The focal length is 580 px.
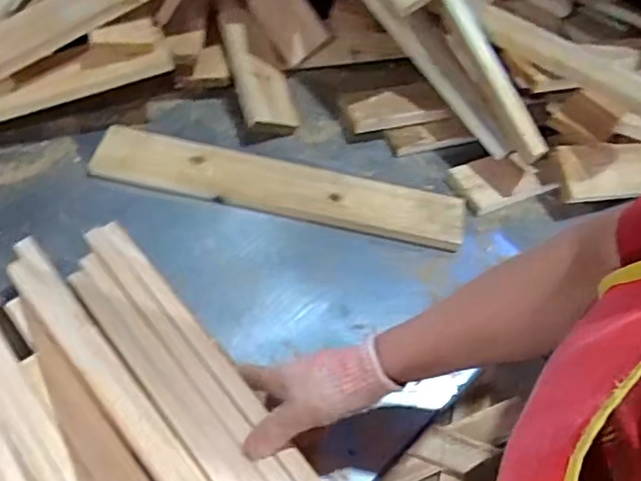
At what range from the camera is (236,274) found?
74.3 cm

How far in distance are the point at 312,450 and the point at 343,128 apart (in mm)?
512

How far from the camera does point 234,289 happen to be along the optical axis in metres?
0.73

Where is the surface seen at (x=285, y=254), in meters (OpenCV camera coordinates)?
(-0.046, 0.018, 0.771)

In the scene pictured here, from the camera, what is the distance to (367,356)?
51.2cm

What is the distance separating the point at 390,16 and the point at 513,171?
304mm

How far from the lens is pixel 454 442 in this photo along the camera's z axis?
1386 millimetres

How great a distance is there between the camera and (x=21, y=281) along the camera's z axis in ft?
2.00

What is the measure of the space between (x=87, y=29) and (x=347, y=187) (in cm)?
41.7

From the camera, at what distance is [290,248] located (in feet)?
2.55

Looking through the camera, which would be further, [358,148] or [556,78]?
[358,148]

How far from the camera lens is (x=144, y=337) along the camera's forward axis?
0.60 metres

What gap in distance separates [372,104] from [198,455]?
60.2cm

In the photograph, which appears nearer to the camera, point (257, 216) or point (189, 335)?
point (189, 335)

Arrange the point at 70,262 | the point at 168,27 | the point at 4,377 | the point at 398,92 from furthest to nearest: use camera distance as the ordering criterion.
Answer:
the point at 398,92 → the point at 168,27 → the point at 70,262 → the point at 4,377

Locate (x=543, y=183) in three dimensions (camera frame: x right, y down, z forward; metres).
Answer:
(0.339, -0.087, 0.885)

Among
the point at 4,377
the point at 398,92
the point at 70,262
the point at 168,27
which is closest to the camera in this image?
the point at 4,377

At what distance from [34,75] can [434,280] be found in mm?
615

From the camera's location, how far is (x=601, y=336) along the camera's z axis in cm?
28.8

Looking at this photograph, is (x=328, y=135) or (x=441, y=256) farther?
(x=328, y=135)

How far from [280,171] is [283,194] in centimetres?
4.6

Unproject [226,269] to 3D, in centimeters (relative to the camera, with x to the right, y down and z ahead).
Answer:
(-12.1, 3.7, 74.4)

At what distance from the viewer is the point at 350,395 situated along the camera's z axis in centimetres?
51.5
